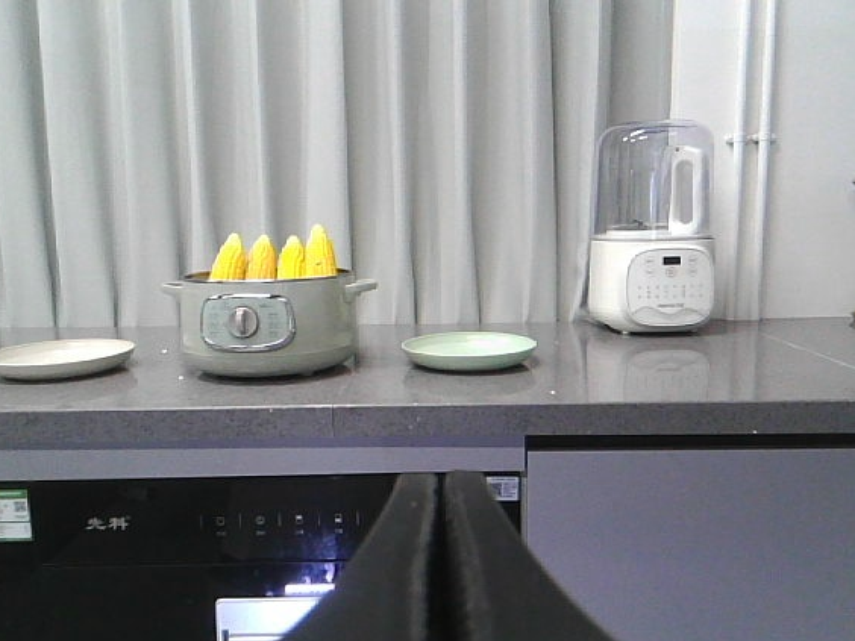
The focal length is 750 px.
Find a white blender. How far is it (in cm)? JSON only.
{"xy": [651, 228], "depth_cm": 133.5}
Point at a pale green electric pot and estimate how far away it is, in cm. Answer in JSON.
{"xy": [264, 325], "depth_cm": 95.8}
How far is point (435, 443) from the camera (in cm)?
89.4
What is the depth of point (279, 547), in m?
0.92
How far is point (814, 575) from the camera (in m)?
0.92
